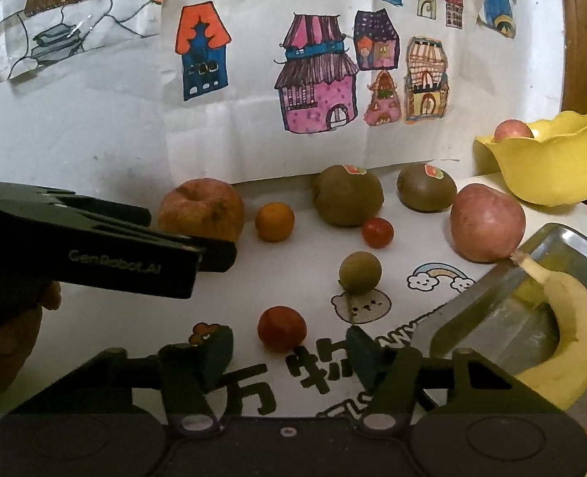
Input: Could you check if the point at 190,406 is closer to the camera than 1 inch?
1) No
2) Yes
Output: 1
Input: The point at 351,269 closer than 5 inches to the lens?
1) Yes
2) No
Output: 2
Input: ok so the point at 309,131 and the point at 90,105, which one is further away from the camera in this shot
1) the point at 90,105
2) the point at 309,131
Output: 2
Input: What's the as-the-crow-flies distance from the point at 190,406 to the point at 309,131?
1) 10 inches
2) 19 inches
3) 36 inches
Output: 1
